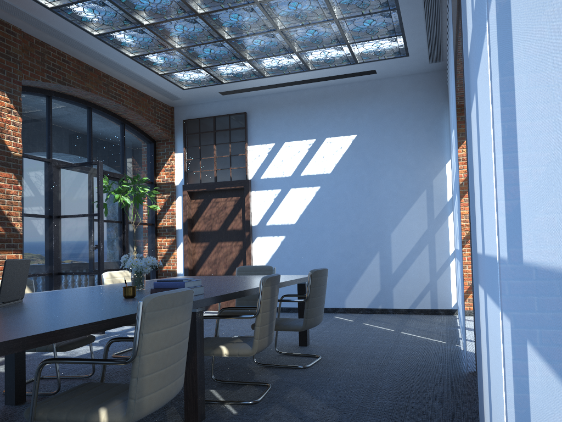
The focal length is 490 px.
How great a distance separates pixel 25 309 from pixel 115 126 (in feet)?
21.2

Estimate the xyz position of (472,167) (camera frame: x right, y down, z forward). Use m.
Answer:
(0.84, -0.28, 2.13)

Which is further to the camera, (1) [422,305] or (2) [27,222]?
(1) [422,305]

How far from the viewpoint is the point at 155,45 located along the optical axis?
6.81 meters

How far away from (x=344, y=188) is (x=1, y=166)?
5177 mm

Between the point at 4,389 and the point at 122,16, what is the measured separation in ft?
14.4

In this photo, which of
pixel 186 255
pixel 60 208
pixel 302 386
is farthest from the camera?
pixel 186 255

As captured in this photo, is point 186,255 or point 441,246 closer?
point 441,246

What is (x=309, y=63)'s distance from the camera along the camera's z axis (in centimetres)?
759

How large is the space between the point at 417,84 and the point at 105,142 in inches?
212

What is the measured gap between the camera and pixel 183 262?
372 inches

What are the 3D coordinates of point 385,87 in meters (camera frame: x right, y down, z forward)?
(1.77, -2.43, 8.30)

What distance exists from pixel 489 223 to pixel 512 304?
0.49 m

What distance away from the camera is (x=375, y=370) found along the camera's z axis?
4394 millimetres

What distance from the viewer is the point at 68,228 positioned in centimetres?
712

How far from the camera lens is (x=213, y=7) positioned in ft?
19.0

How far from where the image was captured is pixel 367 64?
302 inches

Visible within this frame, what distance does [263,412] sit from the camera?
10.9 feet

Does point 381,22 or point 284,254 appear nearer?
point 381,22

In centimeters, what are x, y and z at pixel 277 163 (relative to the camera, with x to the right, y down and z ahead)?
(-7, -122, 889)

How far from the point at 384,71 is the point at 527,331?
25.5 ft

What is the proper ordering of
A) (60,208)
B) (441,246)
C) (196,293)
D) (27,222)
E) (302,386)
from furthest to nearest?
(441,246) → (60,208) → (27,222) → (302,386) → (196,293)

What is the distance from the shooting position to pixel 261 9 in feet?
19.2
